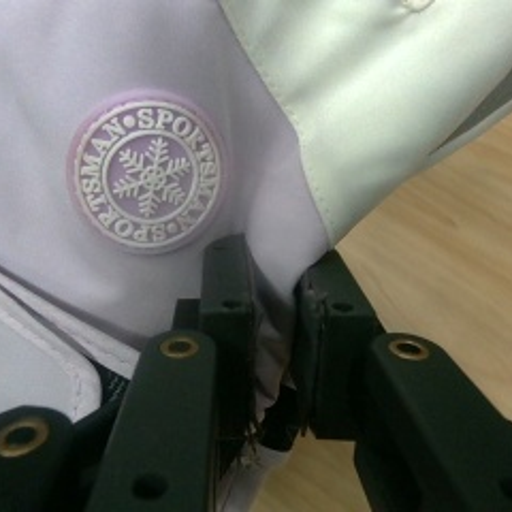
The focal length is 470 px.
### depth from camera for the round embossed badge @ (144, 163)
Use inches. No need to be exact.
About 4 inches.

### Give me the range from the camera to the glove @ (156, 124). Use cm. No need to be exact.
Roughly 9 centimeters from the viewpoint.

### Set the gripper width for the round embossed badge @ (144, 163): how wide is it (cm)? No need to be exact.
It's about 3 centimeters across.

